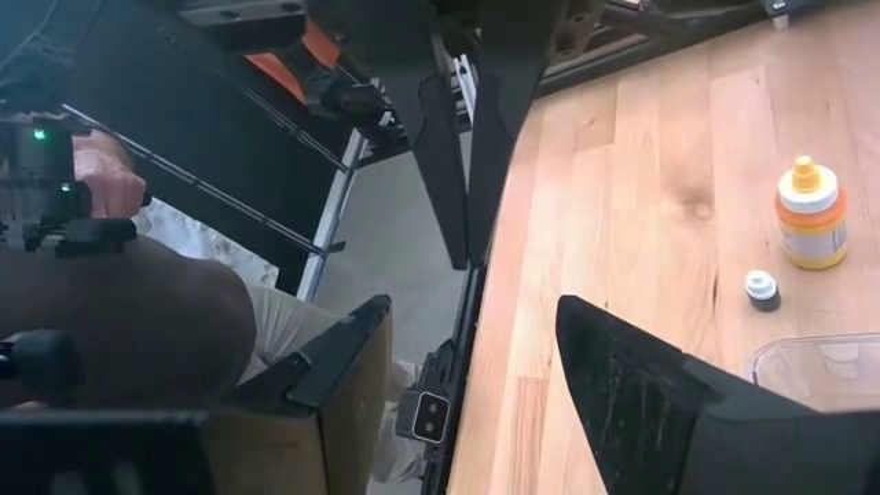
| hand lateral shift for the small bottle at <811, 197> | 8 inches right |
